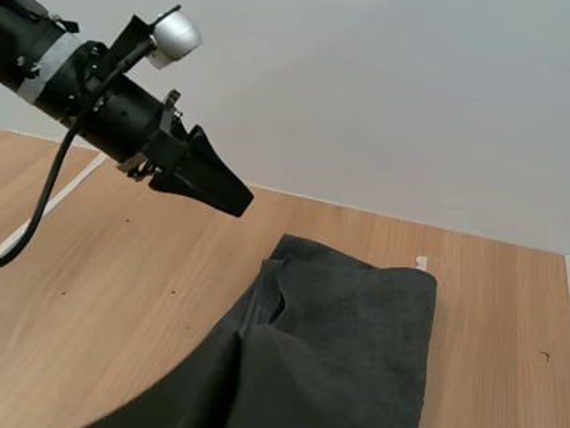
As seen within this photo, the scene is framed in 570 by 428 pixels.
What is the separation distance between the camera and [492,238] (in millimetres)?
599

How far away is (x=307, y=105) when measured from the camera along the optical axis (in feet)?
1.889

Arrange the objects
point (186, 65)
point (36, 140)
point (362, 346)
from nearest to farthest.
point (362, 346) → point (186, 65) → point (36, 140)

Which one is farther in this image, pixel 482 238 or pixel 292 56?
pixel 482 238

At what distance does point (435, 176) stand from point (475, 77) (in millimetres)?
123

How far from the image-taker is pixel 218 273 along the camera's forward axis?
553 millimetres

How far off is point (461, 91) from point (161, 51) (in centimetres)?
30.8

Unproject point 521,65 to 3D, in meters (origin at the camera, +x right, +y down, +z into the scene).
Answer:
(0.222, -0.139, 0.471)

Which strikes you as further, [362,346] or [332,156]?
[332,156]

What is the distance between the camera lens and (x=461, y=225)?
1.979 feet

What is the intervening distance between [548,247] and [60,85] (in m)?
0.526

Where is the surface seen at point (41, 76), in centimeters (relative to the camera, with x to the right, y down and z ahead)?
(-15.3, -8.7, 32.8)

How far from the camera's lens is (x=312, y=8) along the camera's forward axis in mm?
505

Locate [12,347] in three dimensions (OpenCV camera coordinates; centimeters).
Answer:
(-24.8, 12.2, 47.7)

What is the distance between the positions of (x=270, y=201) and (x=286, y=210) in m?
0.027

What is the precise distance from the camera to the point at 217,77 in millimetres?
591

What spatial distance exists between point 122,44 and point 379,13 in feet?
0.852

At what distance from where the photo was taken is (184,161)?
37.2cm

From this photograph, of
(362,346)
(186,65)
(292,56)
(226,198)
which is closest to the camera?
(226,198)

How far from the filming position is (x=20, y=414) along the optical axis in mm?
428

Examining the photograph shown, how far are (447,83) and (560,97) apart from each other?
106mm

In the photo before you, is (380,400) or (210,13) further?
(210,13)

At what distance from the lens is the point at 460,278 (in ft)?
1.801
